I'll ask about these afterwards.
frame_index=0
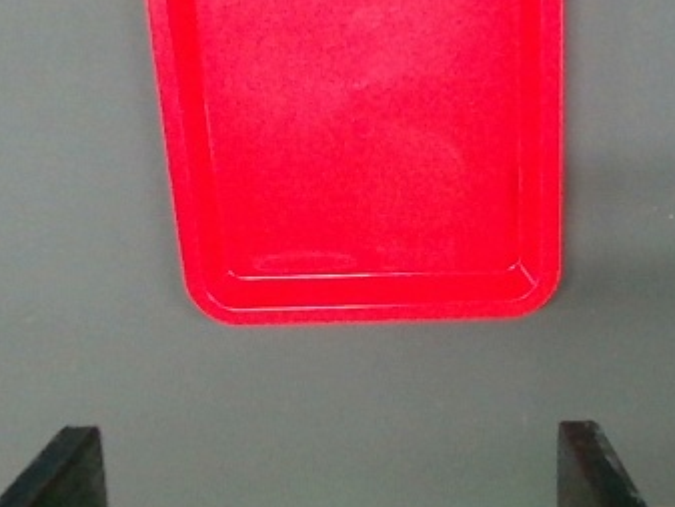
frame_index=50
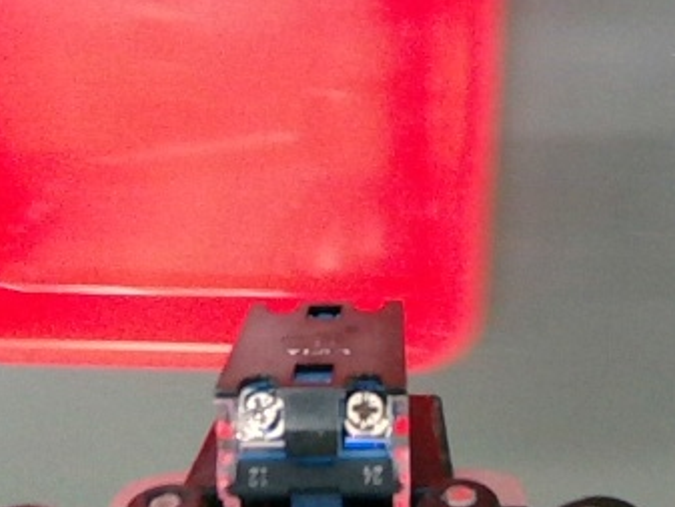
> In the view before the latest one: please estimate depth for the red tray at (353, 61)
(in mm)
518 mm
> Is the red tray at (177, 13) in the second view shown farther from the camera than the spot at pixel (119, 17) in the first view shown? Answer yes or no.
No
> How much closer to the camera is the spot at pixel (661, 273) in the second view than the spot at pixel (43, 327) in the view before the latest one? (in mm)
260 mm
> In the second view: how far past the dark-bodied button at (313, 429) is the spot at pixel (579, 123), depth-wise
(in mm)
204 mm
